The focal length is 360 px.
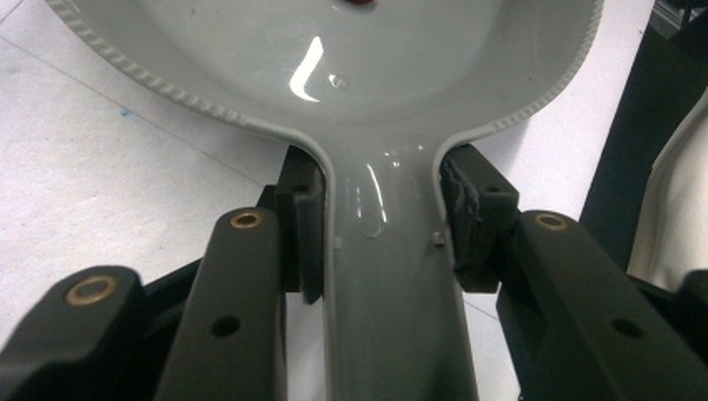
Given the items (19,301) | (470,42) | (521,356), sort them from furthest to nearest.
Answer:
(470,42) → (19,301) → (521,356)

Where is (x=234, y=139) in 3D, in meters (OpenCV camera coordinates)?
(-0.038, -0.020, 0.115)

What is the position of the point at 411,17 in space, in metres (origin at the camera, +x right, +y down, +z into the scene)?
(0.020, -0.064, 0.126)

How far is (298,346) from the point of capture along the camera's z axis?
10.7cm

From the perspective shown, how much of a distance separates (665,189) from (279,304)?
29.4cm

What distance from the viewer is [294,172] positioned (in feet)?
0.279

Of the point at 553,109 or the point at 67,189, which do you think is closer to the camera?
the point at 67,189

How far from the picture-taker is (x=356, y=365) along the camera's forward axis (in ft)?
0.253

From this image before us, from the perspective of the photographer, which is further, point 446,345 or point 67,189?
point 67,189

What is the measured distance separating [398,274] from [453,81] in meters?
0.073

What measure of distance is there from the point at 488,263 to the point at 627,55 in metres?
0.144

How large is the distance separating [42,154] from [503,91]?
0.442ft

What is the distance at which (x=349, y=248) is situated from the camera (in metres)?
0.086

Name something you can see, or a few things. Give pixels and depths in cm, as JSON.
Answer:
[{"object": "flat handle", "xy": [388, 283], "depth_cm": 8.3}]

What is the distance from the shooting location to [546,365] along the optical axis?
63 millimetres

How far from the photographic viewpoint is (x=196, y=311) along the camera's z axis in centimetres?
5.4

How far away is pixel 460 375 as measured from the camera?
0.077 metres

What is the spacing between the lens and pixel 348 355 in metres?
0.078
